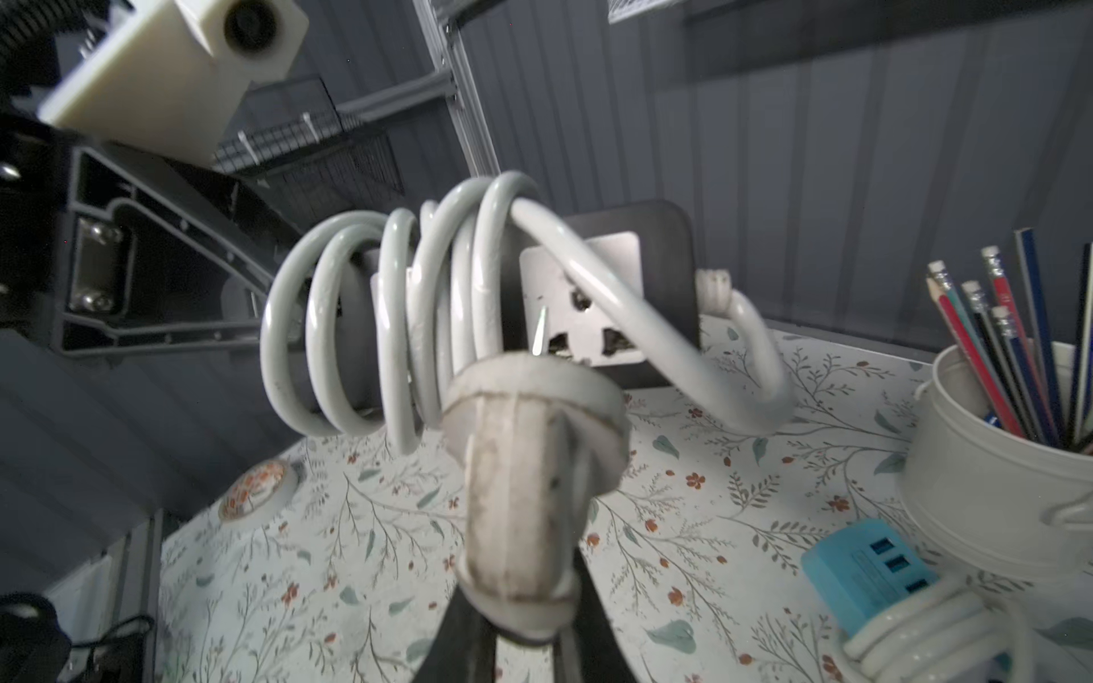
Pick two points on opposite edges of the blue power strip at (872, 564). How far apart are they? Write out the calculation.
Actual size ≈ 5.6 cm
Edges: (822, 597), (905, 543)
Size in pixels = √((905 - 822)² + (597 - 543)²) = 99 px
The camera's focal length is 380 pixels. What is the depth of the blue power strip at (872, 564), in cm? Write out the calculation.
Distance = focal length · actual size / size in pixels = 380 · 5.6 / 99 = 21.5 cm
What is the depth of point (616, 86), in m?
0.51
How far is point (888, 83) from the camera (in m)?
0.33
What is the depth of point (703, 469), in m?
0.37
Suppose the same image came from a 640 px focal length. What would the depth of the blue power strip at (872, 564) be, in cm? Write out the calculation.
Distance = focal length · actual size / size in pixels = 640 · 5.6 / 99 = 36.2 cm
